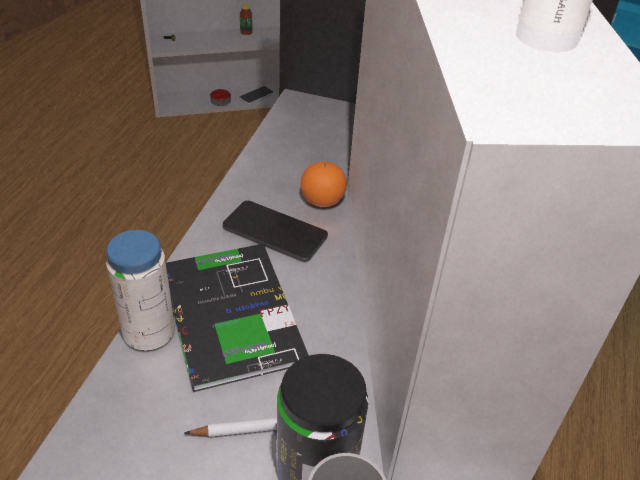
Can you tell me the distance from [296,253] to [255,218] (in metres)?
0.097

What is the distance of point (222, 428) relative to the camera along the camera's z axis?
774mm

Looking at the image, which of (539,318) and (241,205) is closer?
(539,318)

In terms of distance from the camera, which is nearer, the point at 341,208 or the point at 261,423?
the point at 261,423

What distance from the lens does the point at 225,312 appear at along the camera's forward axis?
899mm

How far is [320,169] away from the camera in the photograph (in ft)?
3.430

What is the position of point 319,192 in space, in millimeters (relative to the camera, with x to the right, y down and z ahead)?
(-1, -72, 1040)

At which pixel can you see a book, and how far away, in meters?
(232, 317), 0.893 meters

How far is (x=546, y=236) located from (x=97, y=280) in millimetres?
1847

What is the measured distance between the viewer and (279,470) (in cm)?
72.7

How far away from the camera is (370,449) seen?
778 millimetres

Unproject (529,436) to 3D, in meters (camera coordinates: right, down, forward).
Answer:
(0.207, 0.194, 0.679)

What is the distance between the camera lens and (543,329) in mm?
564

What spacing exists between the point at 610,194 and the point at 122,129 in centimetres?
249.1

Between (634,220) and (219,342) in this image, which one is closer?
(634,220)

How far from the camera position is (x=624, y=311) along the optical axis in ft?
7.018

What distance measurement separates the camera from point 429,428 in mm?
660

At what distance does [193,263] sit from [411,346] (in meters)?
0.443
